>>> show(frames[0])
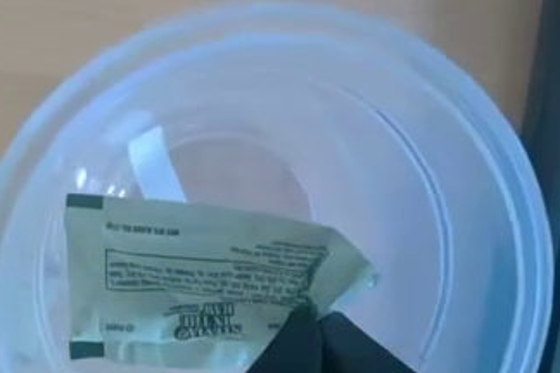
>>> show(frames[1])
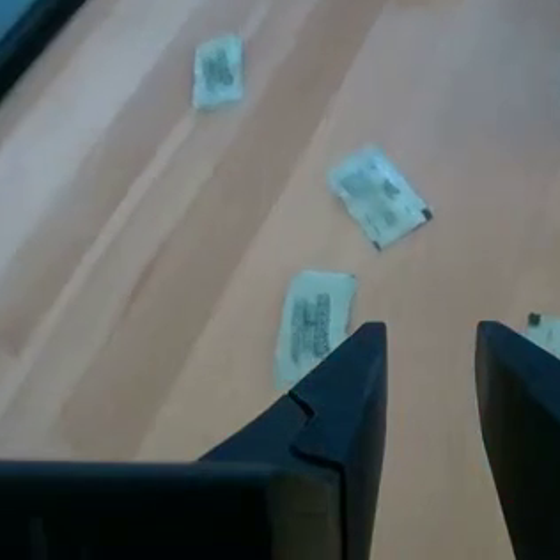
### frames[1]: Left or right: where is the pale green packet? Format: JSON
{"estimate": "right"}

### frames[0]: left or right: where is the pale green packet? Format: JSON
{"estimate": "left"}

